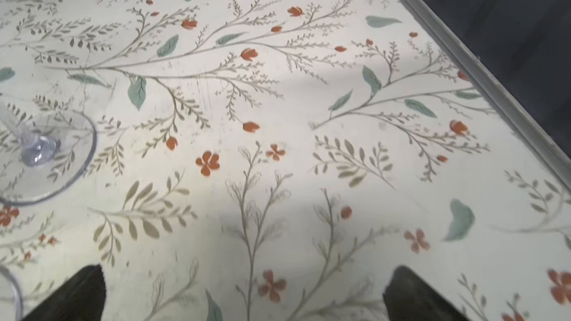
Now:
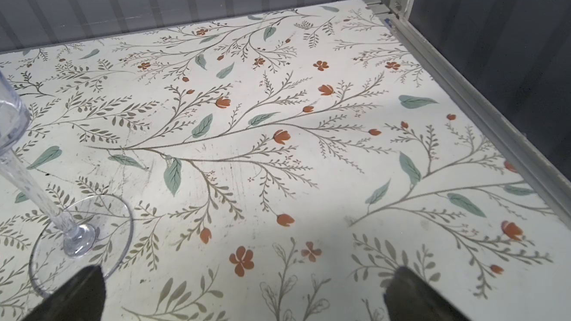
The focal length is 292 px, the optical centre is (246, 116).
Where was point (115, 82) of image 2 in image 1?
[71, 5]
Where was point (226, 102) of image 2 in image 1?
[193, 24]
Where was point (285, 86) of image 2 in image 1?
[254, 8]
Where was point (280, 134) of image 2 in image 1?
[248, 52]
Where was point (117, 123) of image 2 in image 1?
[76, 44]
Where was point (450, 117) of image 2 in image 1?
[412, 34]
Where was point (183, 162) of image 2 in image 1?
[148, 79]
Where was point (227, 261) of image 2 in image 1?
[193, 164]
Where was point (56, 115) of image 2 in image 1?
[6, 38]
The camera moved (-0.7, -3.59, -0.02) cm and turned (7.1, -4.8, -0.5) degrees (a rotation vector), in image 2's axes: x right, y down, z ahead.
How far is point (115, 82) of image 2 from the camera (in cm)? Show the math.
In image 1: (71, 5)
Lens distortion: small, but non-square pixels can throw off triangulation
Estimated depth ≈ 34.4 cm
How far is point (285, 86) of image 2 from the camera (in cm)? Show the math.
In image 1: (254, 8)
Lens distortion: small, but non-square pixels can throw off triangulation
Estimated depth ≈ 30.8 cm
